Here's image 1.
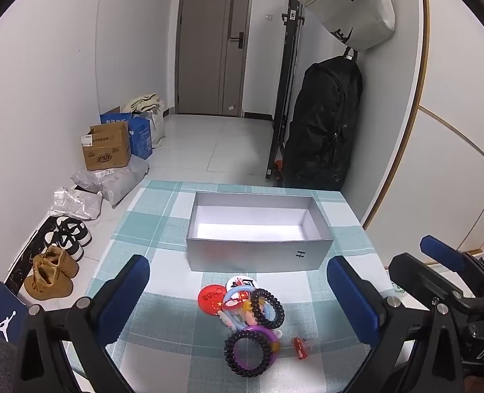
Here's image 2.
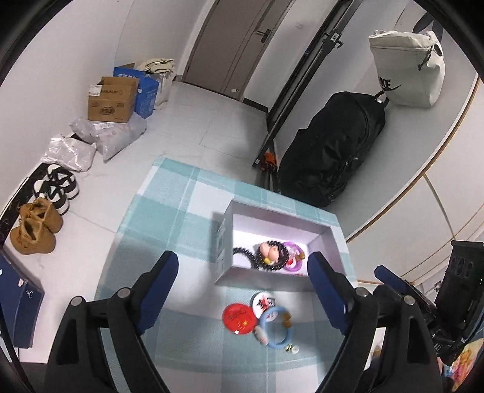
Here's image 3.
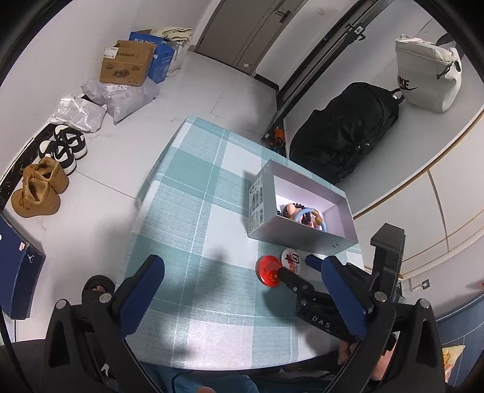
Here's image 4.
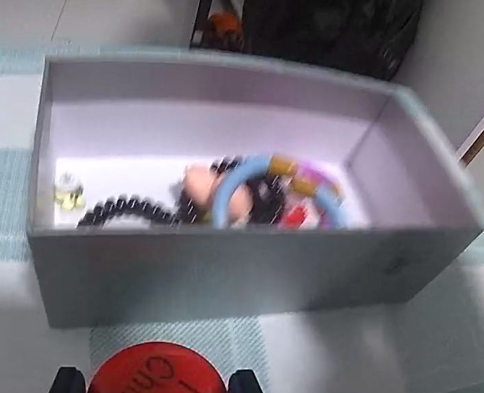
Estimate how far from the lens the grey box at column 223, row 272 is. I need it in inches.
About 5.4 inches

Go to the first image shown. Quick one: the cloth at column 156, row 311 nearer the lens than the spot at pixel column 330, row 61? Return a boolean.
True

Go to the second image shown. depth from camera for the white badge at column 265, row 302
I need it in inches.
About 8.7 inches

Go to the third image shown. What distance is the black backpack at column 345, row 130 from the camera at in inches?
About 18.0 inches

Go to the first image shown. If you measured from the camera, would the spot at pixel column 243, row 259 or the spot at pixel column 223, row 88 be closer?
The spot at pixel column 243, row 259

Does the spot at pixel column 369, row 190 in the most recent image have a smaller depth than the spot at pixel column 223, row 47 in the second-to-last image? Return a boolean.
True

